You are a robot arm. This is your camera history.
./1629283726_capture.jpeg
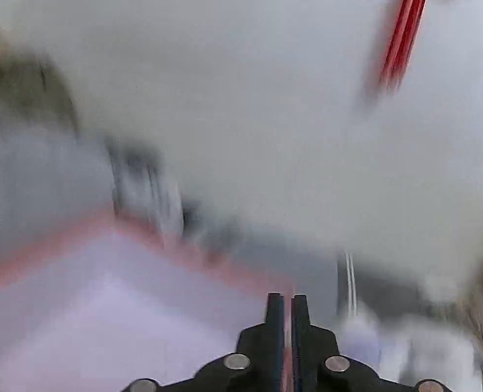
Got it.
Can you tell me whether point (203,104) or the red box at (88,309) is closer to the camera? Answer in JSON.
{"result": "red box at (88,309)"}
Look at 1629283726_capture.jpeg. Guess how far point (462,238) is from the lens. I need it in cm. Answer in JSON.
{"result_cm": 70.5}
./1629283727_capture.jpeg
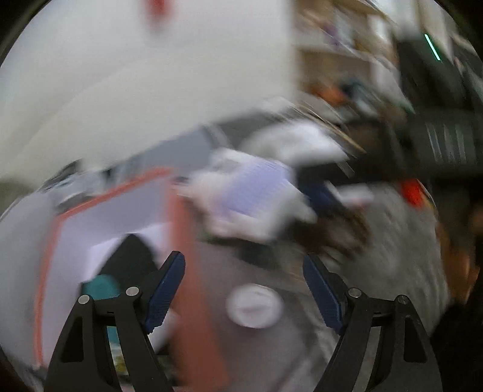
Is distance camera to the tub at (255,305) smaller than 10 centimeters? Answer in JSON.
{"result": false}
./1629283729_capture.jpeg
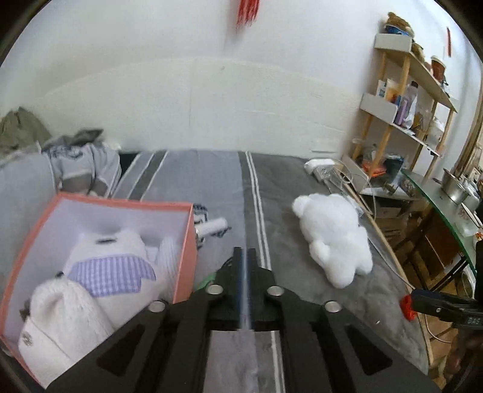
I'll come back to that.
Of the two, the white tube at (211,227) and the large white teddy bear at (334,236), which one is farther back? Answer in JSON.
{"result": "white tube"}
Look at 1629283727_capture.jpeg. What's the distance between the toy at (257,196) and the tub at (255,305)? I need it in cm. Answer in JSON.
{"result_cm": 14.5}
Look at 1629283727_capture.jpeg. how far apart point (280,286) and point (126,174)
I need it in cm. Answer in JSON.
{"result_cm": 54.6}
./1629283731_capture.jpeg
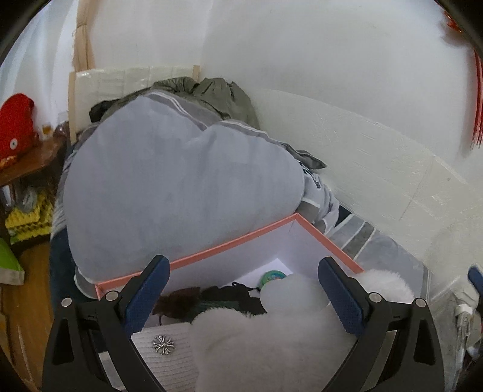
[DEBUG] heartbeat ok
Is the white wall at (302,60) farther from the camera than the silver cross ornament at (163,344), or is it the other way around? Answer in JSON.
{"result": "white wall"}
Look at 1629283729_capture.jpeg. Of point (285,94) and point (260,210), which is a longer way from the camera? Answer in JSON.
{"result": "point (285,94)"}
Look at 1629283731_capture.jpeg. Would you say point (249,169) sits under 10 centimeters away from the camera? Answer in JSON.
{"result": false}
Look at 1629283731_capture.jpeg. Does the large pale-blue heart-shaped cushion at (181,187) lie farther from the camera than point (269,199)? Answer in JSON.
{"result": false}
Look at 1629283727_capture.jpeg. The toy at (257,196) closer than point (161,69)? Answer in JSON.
{"result": true}
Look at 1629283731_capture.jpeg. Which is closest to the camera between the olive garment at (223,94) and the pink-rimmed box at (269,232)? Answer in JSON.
{"result": "pink-rimmed box"}
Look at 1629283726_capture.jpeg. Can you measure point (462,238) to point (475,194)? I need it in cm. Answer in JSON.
{"result_cm": 14.0}
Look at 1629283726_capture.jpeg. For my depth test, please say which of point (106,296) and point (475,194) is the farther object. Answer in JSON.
{"result": "point (475,194)"}
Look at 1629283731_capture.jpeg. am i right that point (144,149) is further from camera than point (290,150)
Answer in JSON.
{"result": false}
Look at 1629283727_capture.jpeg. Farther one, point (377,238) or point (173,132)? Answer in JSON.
{"result": "point (173,132)"}
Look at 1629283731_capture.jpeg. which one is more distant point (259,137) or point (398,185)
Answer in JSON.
{"result": "point (398,185)"}
